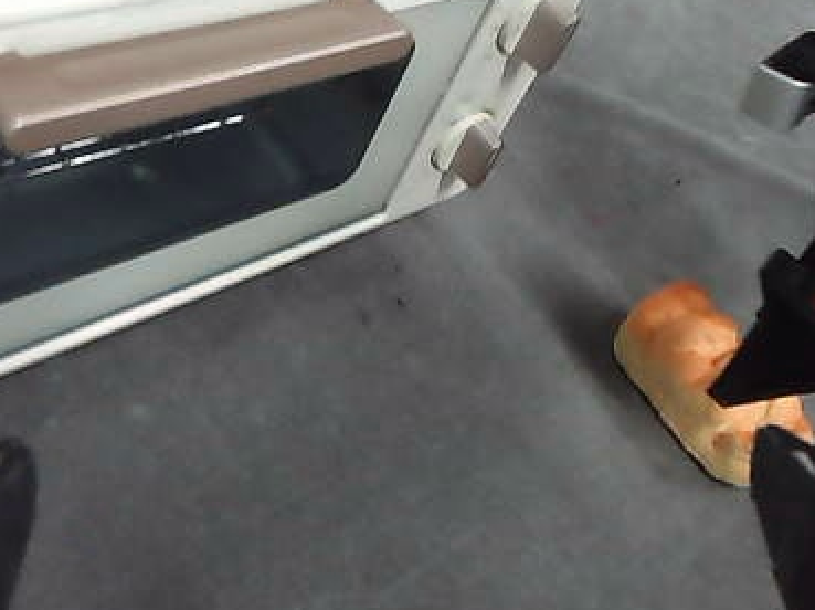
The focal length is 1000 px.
In the end effector's own frame, reaching the handle at column 54, row 98 takes a move of 8.4 cm left, 1.3 cm up and 13.4 cm forward.
In the photo, the knob at column 471, row 146 is found to the right of the gripper.
The arm's lateral step to align the jaws with the golden-brown bread at column 676, row 339 is 13.9 cm right.
The knob at column 471, row 146 sits 46.7 cm from the camera.
